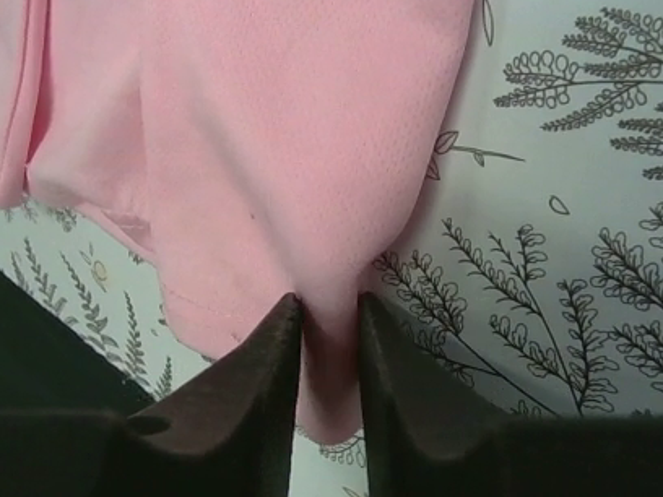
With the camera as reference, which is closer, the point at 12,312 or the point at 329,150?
the point at 329,150

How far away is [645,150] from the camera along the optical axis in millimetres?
103

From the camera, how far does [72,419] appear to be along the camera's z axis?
0.115 feet

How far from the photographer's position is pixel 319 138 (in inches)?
5.06

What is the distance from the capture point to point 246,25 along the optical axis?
13.4 centimetres

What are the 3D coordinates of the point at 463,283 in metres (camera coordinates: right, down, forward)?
(0.028, 0.007, 0.134)

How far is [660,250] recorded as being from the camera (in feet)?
0.349

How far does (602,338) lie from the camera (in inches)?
4.63

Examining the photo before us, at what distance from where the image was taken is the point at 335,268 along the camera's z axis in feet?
0.436

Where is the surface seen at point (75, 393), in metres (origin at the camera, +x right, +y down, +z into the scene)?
(-0.111, 0.063, 0.279)

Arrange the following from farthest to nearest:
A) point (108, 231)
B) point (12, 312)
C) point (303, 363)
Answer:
point (12, 312), point (108, 231), point (303, 363)

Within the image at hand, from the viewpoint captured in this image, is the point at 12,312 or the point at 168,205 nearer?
the point at 168,205

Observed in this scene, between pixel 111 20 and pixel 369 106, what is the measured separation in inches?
3.82

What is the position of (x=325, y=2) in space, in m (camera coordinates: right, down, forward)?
(-0.001, -0.048, 0.122)

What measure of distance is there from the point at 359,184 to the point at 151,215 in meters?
0.071

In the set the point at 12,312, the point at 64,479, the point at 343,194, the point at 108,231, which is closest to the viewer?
the point at 64,479

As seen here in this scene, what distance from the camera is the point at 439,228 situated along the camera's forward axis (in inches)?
5.25

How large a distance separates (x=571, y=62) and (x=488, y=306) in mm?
51

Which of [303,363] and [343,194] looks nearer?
[343,194]

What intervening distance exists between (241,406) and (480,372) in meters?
0.070

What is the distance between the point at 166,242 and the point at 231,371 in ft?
0.266

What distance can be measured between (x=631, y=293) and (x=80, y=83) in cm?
16.4

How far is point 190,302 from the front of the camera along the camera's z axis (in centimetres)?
17.1
